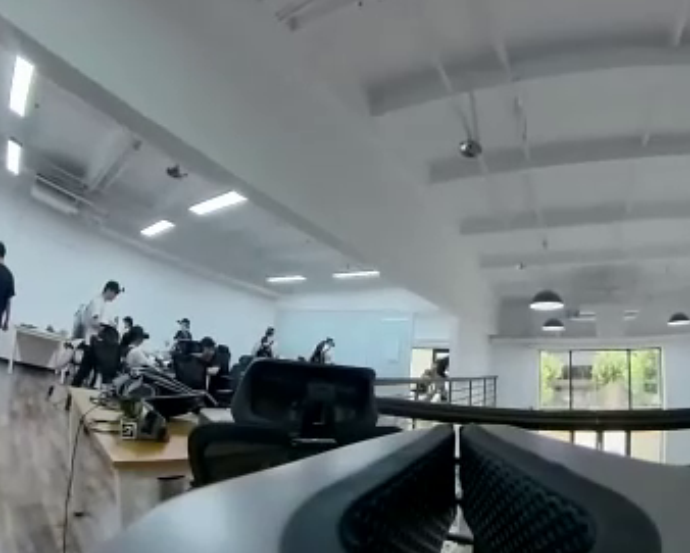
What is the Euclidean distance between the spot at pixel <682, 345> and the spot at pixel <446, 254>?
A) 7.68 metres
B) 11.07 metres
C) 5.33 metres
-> C
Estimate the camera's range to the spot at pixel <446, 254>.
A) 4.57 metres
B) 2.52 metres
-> A
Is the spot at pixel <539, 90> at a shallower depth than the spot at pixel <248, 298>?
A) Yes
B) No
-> A
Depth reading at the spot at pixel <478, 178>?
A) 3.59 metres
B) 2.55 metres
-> A
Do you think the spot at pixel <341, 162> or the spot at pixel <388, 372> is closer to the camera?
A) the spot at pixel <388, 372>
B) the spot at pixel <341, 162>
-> B
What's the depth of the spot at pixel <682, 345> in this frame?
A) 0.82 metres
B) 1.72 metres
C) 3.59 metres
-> C
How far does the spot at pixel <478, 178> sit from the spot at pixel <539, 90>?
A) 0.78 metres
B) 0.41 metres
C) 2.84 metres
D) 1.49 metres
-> D
